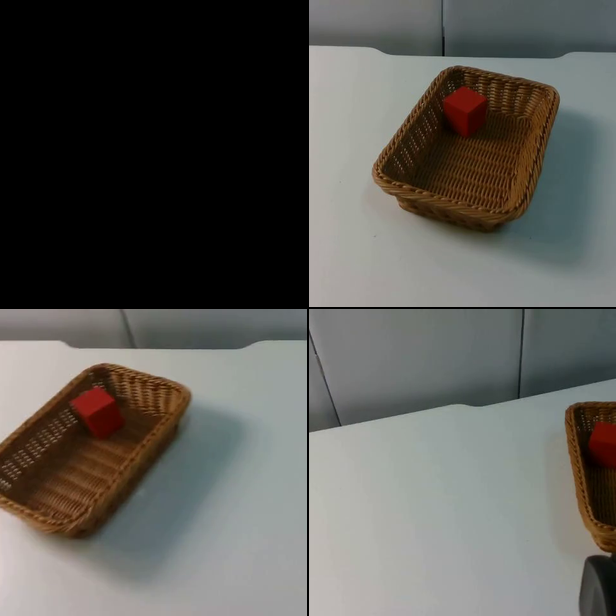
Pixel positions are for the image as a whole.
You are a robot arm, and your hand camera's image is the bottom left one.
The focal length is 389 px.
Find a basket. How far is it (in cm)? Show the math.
Location: (147, 446)
Edge pixels: (20, 518), (150, 374)
Size in pixels = sqrt((150 - 20)**2 + (518 - 374)**2) = 194 px
Real size ~ 28.5 cm
Depth = focal length * real size / size in pixels = 389 * 28.5 / 194 = 57.1 cm
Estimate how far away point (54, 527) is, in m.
0.46
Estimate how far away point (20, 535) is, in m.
0.52
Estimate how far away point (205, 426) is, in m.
0.63
